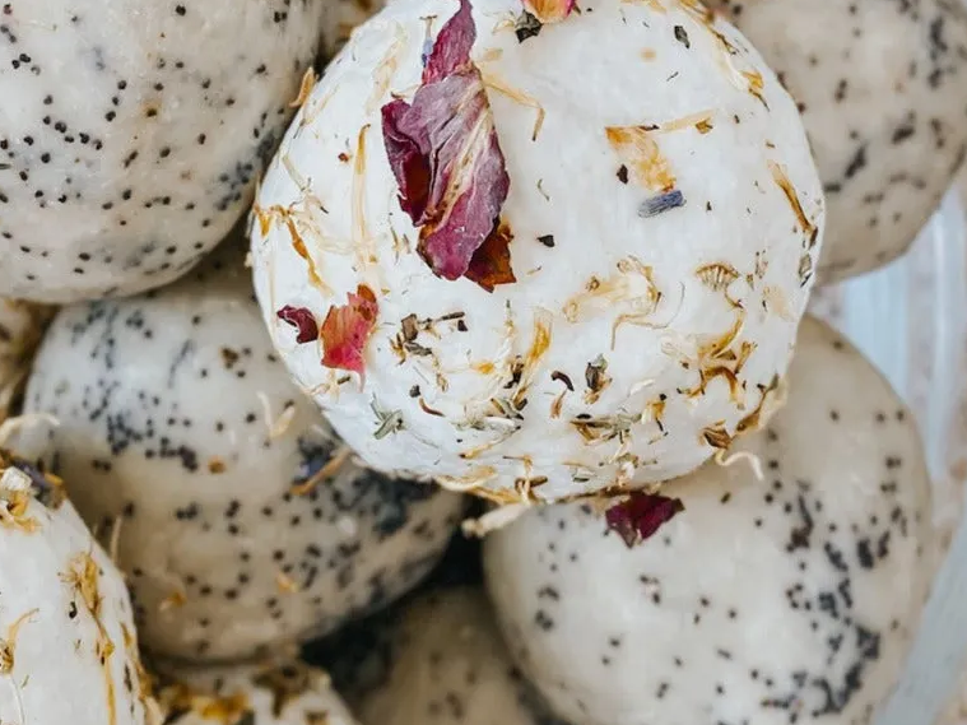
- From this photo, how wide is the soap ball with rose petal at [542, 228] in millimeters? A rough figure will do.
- Approximately 50 mm.
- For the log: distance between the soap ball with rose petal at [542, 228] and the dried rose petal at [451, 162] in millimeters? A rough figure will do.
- Close to 11 mm.
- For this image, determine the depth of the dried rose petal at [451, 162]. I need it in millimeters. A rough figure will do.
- I'd say 219 mm.
